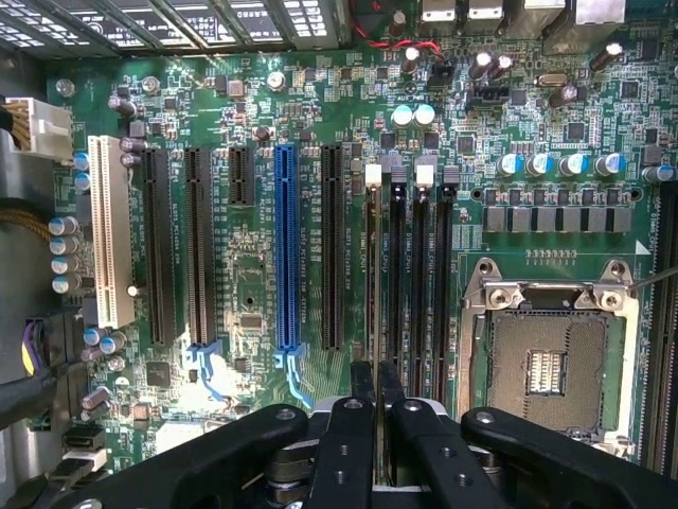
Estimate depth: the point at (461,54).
approximately 6.9 in

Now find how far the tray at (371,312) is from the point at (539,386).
I'd need a view that shows the tray, and this one doesn't.

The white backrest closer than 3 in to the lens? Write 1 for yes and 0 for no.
This image doesn't seem to have a white backrest in it.

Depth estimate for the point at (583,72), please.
approximately 6.8 in

